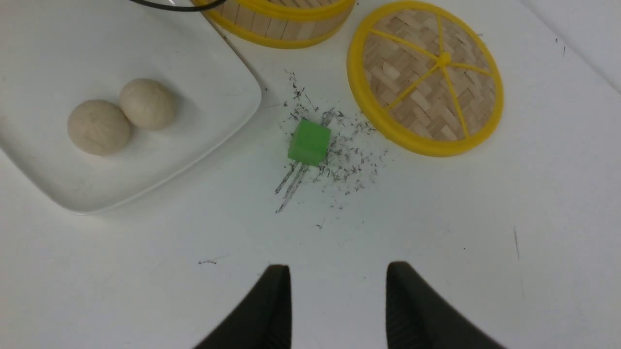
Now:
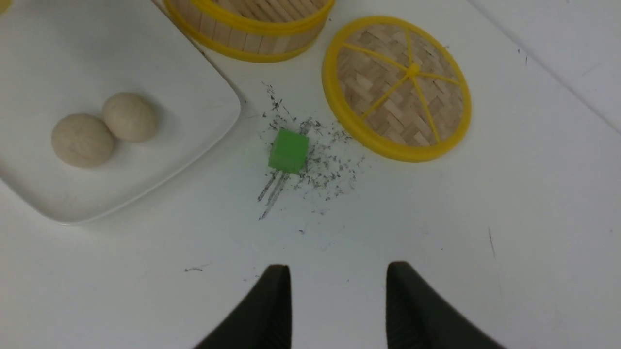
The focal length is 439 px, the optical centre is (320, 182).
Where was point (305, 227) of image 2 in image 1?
[323, 222]
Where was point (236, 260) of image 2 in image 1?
[251, 254]
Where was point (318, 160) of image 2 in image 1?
[339, 152]
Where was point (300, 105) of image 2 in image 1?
[322, 94]
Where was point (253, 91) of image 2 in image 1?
[274, 78]
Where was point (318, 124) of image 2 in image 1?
[341, 114]
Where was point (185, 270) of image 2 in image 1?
[199, 263]
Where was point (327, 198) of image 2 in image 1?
[346, 193]
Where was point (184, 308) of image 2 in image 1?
[197, 301]
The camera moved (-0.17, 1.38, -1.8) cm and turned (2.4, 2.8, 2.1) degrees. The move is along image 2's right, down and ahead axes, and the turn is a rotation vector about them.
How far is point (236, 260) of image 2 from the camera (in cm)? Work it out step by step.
Same point in image 1: (251, 254)
Lens distortion: small
Without the rotation = (251, 254) rotated by (-2.4, -2.8, -2.1) degrees = (231, 277)
Parallax in y = 277 - 260 = 17 px
Pixels from centre = 277 - 182 = 95 px
Depth = (focal length * move down - pixels from centre * move ahead) / parallax = (439 * 1.38 - 95 * (-1.8)) / 17 = (605.82 - (-171)) / 17 = 776.82 / 17 = 45.7 cm
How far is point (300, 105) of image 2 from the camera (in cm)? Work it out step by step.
Same point in image 1: (322, 94)
Lens distortion: small
Without the rotation = (322, 94) rotated by (-2.4, -2.8, -2.1) degrees = (298, 113)
Parallax in y = 113 - 105 = 8 px, too small to triangulate
Depth ≈ 56.1 cm
